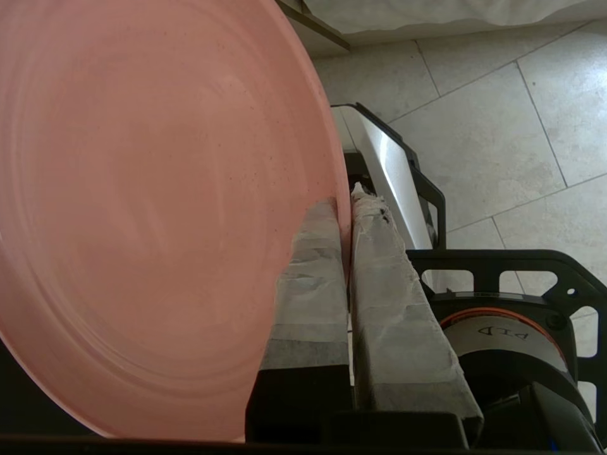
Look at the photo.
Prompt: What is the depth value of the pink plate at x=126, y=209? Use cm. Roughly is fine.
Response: about 19 cm

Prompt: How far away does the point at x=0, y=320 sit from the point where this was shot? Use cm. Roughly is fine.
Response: about 19 cm

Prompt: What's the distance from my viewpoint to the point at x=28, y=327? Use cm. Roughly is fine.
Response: about 19 cm

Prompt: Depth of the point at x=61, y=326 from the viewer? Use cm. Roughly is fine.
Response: about 20 cm

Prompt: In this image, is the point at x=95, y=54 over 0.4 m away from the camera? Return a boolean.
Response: false

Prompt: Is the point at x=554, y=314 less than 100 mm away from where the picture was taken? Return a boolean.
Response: false

